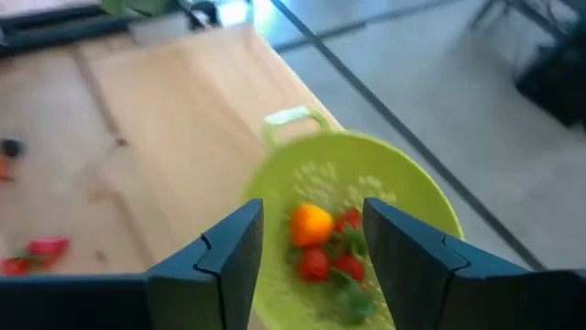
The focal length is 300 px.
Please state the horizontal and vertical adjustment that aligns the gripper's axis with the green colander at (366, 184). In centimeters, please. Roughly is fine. 5 centimeters right and 5 centimeters down
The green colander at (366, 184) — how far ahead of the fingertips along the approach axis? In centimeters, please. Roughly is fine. Approximately 13 centimeters
